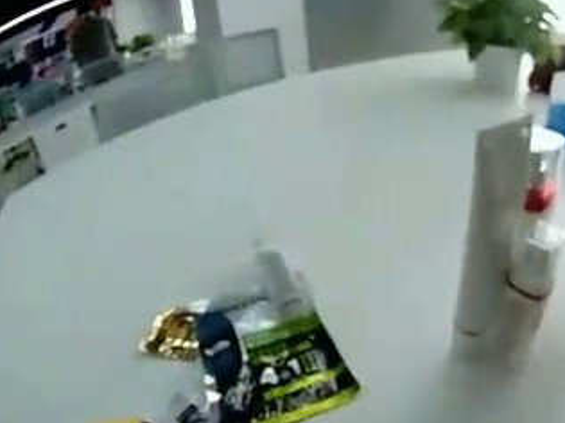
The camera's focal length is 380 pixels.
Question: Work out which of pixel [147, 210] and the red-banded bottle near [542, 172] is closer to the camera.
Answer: the red-banded bottle near [542, 172]

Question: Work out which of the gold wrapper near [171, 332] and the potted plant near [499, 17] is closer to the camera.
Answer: the gold wrapper

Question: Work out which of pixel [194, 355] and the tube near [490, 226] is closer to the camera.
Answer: the tube near [490, 226]

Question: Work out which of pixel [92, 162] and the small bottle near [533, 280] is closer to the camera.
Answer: the small bottle near [533, 280]

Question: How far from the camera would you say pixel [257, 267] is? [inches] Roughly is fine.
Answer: around 16 in

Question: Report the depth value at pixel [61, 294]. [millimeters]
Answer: around 436 mm

